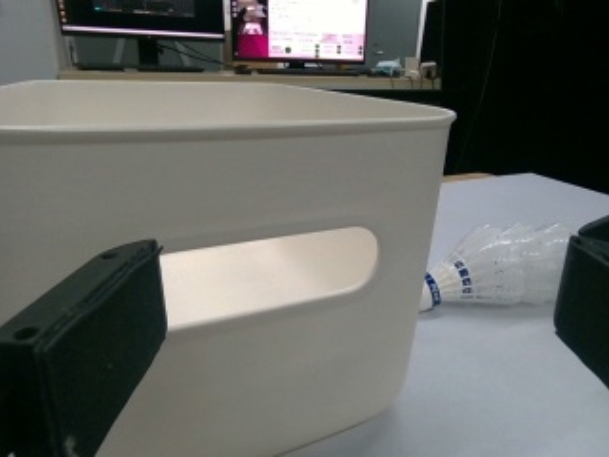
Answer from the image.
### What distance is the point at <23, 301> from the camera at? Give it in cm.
11.2 cm.

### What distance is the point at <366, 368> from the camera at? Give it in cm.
17.9 cm.

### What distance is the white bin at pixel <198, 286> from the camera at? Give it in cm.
31.0 cm.

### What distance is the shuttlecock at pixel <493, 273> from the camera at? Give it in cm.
28.9 cm.

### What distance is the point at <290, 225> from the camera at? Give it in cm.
13.4 cm.

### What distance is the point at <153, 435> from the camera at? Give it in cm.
14.4 cm.

